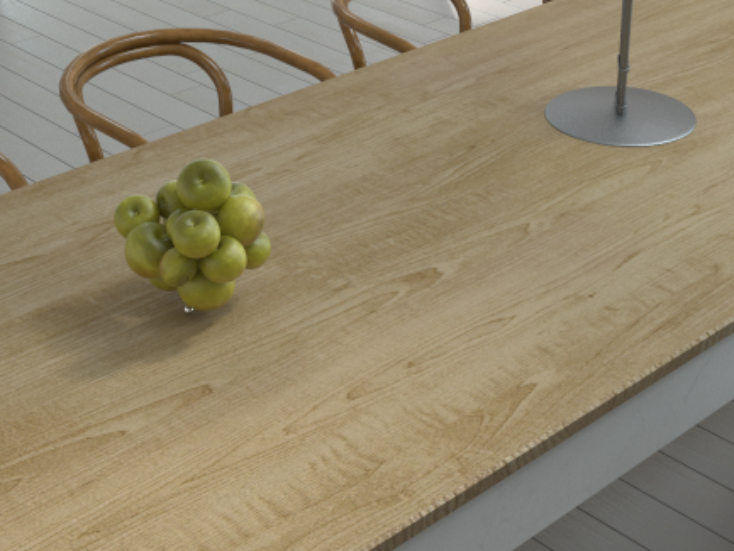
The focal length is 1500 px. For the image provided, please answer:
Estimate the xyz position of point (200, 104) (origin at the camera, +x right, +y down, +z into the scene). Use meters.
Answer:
(-0.52, -0.54, 4.71)

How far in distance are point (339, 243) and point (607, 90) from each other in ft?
2.43

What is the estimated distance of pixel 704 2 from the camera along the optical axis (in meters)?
3.18

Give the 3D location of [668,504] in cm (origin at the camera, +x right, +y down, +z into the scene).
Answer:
(59, 44, 301)

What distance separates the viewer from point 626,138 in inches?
101

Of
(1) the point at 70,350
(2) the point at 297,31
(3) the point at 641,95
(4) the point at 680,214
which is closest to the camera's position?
(1) the point at 70,350

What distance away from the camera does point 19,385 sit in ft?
6.31

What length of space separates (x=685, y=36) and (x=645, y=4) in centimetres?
20

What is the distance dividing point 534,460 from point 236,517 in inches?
16.1

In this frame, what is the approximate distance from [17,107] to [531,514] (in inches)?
124

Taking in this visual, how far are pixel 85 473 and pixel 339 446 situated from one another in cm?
30

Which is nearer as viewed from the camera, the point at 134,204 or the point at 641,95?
the point at 134,204

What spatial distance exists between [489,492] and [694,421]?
45 cm

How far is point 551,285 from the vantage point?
214cm

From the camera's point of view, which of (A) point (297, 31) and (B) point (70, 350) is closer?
(B) point (70, 350)

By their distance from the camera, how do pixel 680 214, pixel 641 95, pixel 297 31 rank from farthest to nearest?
pixel 297 31, pixel 641 95, pixel 680 214

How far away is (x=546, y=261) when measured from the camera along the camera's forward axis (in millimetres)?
2200

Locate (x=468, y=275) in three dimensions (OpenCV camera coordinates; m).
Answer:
(0.15, 0.00, 2.17)

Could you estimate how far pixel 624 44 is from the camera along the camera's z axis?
2553mm

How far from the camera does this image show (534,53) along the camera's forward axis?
292 centimetres

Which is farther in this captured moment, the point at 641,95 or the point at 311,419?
the point at 641,95

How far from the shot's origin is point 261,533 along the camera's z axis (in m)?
1.68

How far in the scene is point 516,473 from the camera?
1887 millimetres
